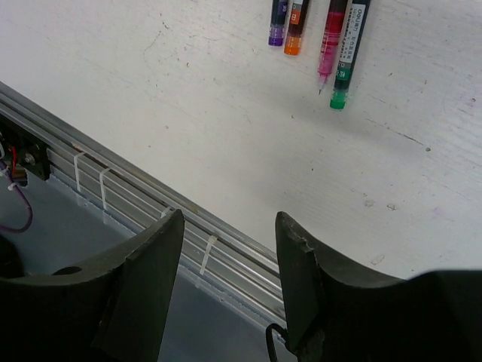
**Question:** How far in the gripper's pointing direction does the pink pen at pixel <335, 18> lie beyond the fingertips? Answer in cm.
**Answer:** 9.8 cm

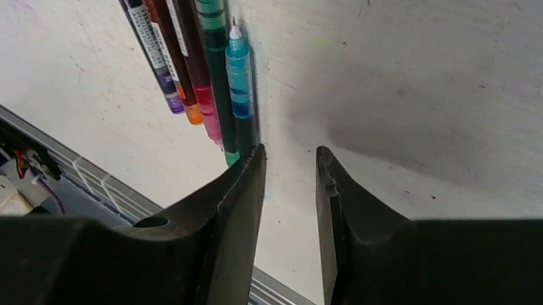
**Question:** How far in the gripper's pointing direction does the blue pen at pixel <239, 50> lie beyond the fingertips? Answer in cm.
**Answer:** 2.5 cm

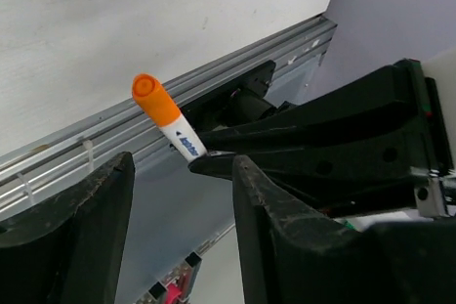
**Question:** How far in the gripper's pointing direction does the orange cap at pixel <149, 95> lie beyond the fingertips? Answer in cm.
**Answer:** 2.0 cm

